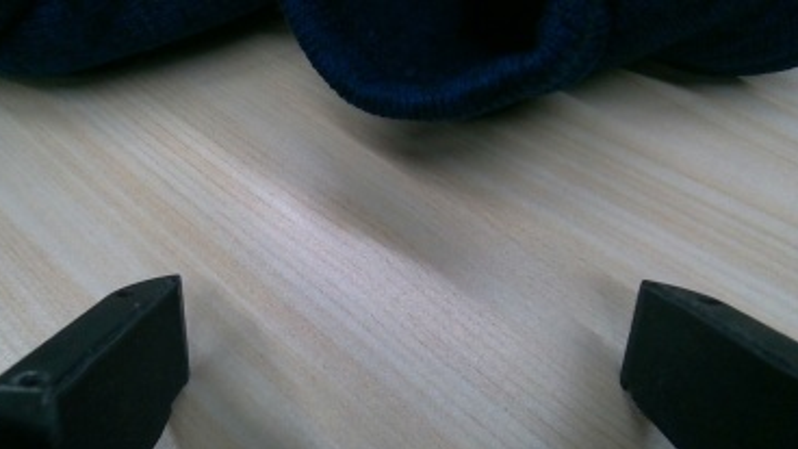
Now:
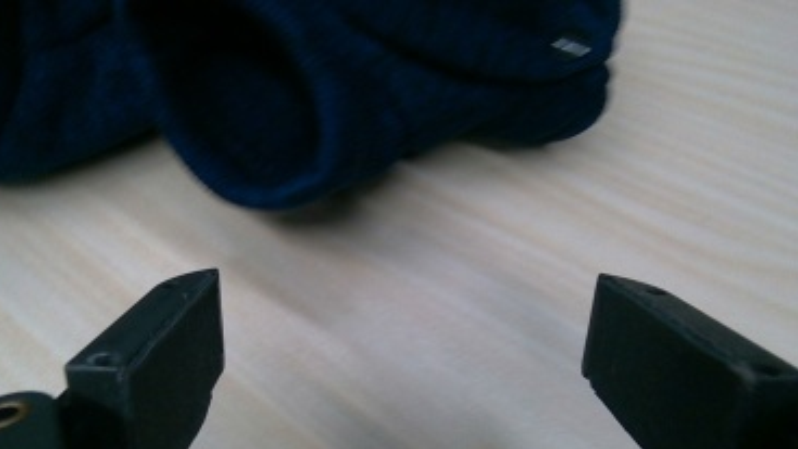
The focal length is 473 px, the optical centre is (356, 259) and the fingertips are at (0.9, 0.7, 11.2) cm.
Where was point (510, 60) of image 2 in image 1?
out of view
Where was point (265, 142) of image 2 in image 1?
[403, 35]
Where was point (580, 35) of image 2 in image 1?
out of view
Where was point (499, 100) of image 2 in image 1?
[726, 0]
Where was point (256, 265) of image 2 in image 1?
[372, 205]
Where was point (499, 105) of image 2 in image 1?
[724, 7]
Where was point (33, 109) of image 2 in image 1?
out of view
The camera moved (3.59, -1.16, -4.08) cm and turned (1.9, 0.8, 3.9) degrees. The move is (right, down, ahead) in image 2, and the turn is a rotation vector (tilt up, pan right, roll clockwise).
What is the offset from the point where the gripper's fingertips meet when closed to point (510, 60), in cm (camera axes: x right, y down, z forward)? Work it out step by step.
Match in image 1: out of view, so can't triangulate
Estimated depth ≈ 14.9 cm
Right of the camera = (x - centre x) · depth / focal length = (510 - 356) · 14.9 / 473 = 4.9 cm
Down from the camera = (y - centre y) · depth / focal length = (60 - 259) · 14.9 / 473 = -6.3 cm
Offset = (right, down, depth) - fingertips = (4.9, -6.3, 14.9) - (0.9, 0.7, 11.2) = (4.0, -7.0, 3.7) cm
Between the fingers? no
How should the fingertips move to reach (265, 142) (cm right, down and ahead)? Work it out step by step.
Match in image 1: (403, 35)
Lens distortion: small
Without the rotation = (403, 35) rotated by (-1.9, -0.8, -3.9) degrees = (381, 52)
Disparity in x = 381 - 265 = 116 px
Pixels from centre = 381 - 356 = 25 px
Depth = (focal length · move right - pixels from centre · move ahead) / disparity = (473 · 3.59 - 25 · (-4.08)) / 116 = (1698.07 - (-102)) / 116 = 1800.07 / 116 = 15.5 cm
Right of the camera = (x - centre x) · depth / focal length = (265 - 356) · 15.5 / 473 = -3.0 cm
Down from the camera = (y - centre y) · depth / focal length = (142 - 259) · 15.5 / 473 = -3.8 cm
Offset = (right, down, depth) - fingertips = (-3.0, -3.8, 15.5) - (0.9, 0.7, 11.2) = (-3.9, -4.5, 4.3) cm
Between the fingers? no
